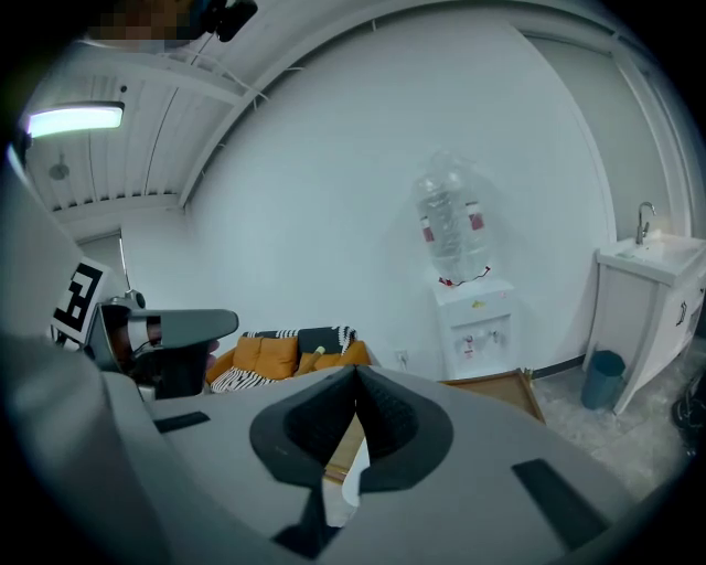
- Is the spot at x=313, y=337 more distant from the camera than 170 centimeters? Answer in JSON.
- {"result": false}
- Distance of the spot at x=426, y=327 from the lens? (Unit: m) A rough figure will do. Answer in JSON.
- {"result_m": 0.93}
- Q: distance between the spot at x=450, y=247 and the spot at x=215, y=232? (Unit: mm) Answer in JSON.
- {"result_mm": 2351}
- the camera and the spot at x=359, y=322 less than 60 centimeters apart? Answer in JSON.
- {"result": false}
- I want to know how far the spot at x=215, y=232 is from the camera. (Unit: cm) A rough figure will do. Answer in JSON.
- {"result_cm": 162}
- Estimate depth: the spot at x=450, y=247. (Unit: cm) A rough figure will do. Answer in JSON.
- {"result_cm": 57}
